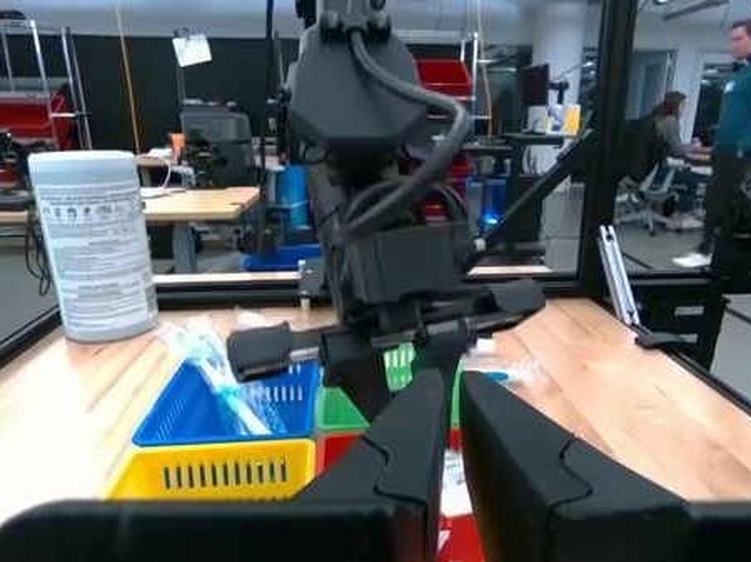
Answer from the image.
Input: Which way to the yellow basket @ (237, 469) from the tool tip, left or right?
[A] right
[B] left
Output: B
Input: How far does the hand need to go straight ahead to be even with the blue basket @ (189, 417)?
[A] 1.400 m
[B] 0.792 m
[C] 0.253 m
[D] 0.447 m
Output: C
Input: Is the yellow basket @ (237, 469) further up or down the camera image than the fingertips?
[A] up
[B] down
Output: B
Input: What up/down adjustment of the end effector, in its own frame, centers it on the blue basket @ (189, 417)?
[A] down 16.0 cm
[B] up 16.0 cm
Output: A
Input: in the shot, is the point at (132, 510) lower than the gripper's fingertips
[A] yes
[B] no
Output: A
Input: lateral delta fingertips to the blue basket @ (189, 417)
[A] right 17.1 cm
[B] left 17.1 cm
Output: B
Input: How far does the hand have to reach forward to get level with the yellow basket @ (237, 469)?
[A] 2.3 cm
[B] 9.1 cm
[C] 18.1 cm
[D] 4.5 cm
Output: C
